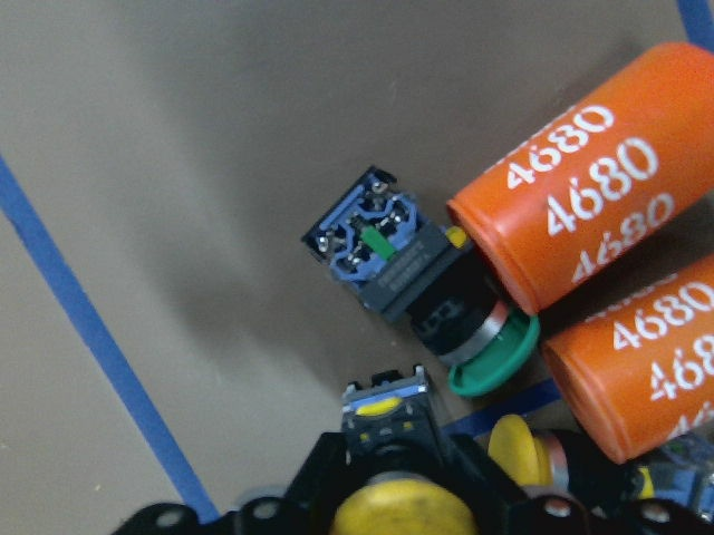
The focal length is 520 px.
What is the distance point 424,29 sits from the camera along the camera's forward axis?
174 millimetres

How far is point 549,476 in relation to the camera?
0.173 metres

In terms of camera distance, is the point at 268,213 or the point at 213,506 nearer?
the point at 268,213

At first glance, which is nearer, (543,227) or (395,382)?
(543,227)

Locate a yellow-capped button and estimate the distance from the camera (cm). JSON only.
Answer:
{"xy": [391, 503], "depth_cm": 11.5}

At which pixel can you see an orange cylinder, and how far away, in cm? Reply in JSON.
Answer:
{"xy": [569, 180], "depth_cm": 14.2}

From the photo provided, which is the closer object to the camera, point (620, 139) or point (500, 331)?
point (620, 139)

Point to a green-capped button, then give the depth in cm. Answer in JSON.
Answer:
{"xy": [424, 284], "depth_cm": 16.1}

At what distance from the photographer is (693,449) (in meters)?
0.183

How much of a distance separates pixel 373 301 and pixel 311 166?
5.5cm

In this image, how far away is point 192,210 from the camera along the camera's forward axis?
0.602 ft

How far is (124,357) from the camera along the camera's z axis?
0.193m

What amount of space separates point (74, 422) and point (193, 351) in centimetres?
5.5

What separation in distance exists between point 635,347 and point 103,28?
199mm

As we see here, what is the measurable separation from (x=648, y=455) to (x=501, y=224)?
99 mm

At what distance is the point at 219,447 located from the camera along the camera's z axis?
0.202 meters

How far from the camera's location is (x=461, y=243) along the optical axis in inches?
6.37

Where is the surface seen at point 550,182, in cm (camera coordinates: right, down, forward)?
(5.2, -2.4, 14.3)

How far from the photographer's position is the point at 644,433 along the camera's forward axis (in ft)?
0.512

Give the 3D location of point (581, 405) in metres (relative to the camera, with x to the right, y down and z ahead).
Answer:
(0.074, 0.046, 0.173)
